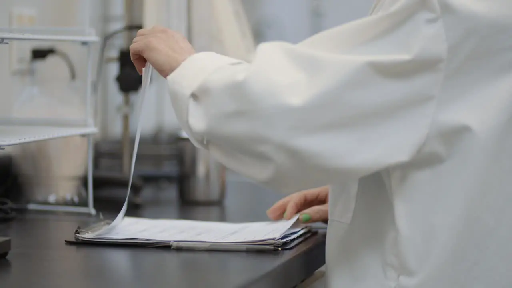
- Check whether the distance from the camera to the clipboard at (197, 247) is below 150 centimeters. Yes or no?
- Yes.
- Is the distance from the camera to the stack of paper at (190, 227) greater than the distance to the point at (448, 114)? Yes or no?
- Yes.
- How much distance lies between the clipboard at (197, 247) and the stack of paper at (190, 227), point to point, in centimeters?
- 11.3 centimeters.
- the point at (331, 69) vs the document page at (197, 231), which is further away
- The document page at (197, 231).
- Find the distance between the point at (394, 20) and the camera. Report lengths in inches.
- 35.7 inches.
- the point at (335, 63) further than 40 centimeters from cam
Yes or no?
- Yes.
